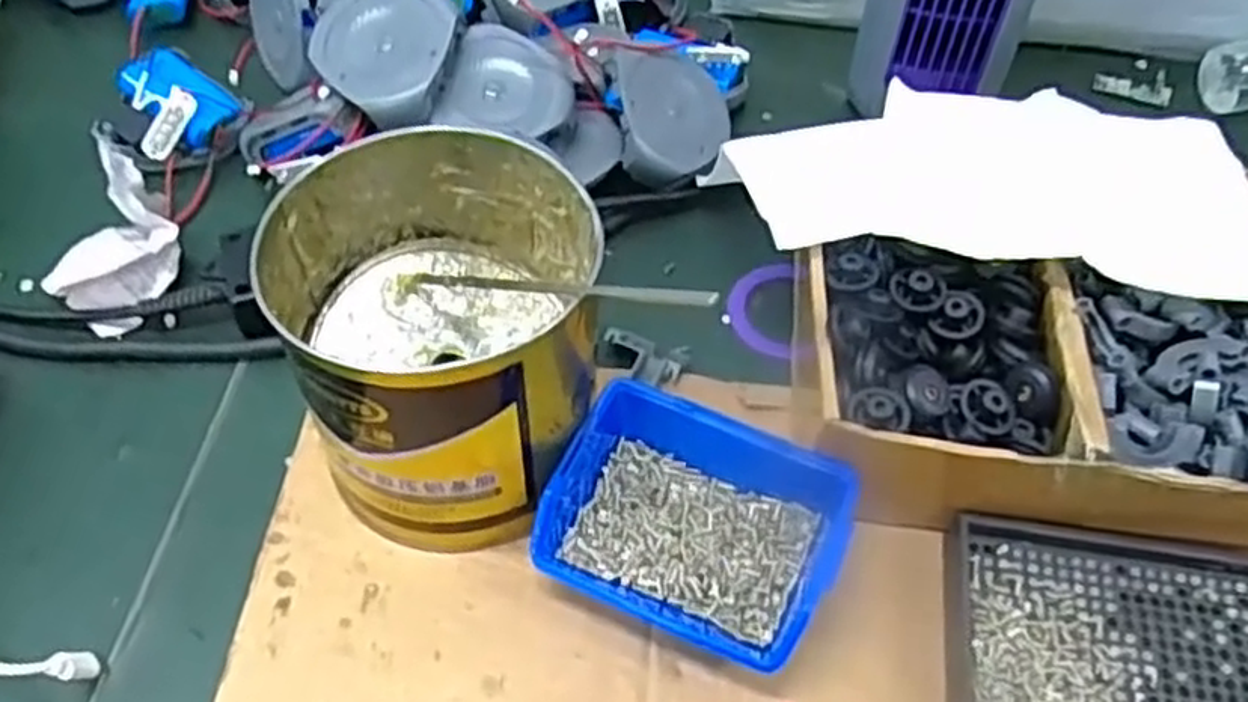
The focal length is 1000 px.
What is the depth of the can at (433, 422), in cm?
40.9
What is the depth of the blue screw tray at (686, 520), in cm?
40.3
